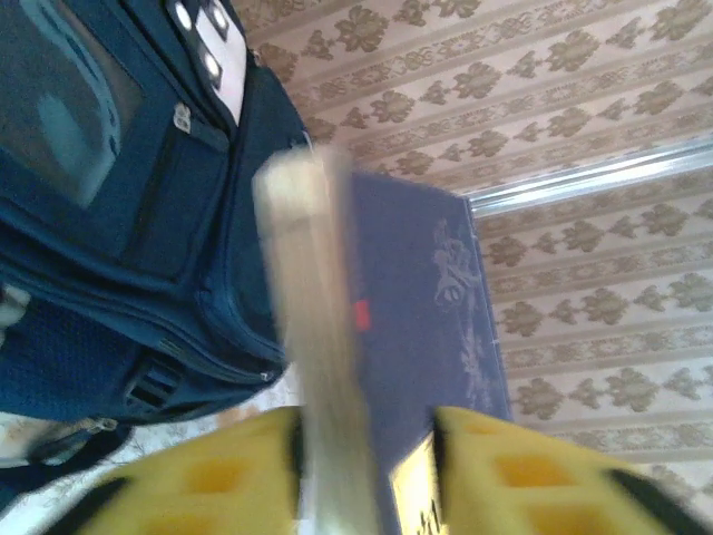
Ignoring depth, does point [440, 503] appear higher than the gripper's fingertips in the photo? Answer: No.
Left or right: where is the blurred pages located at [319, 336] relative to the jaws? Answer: Easy: left.
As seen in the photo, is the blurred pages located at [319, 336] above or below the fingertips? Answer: In the photo, the blurred pages located at [319, 336] is above the fingertips.
